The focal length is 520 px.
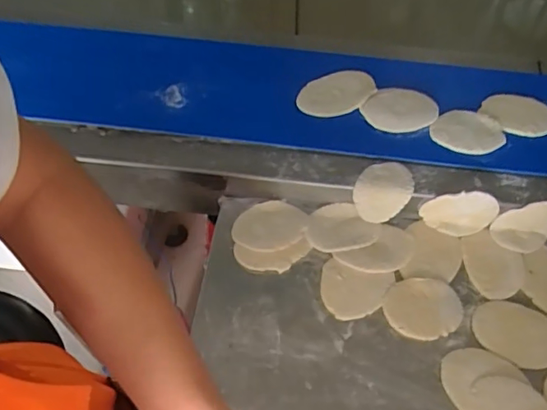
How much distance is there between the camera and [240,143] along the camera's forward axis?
68.9 centimetres

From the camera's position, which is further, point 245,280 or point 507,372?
point 245,280

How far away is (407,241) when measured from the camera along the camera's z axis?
645 mm

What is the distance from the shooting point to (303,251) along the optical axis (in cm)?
64.7

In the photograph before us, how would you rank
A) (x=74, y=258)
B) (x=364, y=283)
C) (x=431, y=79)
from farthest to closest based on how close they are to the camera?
1. (x=431, y=79)
2. (x=364, y=283)
3. (x=74, y=258)

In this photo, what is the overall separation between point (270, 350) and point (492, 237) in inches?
12.45

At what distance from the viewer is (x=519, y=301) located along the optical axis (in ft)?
1.981

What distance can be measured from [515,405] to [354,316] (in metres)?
0.197

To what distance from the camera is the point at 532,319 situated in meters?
0.592

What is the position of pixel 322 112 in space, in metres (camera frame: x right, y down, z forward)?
(0.067, -0.125, 0.704)

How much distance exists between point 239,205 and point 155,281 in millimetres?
362

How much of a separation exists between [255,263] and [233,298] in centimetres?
5.2

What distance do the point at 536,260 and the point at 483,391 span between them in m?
0.184

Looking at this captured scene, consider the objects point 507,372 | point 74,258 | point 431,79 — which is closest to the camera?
point 74,258

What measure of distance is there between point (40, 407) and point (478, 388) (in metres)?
0.470

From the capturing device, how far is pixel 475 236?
2.140ft

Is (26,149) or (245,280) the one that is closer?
(26,149)

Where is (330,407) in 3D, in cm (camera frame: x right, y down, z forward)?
(6.3, 22.3, 55.8)

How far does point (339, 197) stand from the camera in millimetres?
669

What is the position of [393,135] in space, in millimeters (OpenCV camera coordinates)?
(159, -92, 682)

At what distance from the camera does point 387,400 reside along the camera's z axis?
55.8 cm

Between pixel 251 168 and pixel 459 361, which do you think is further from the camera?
pixel 251 168

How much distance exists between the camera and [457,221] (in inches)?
25.56
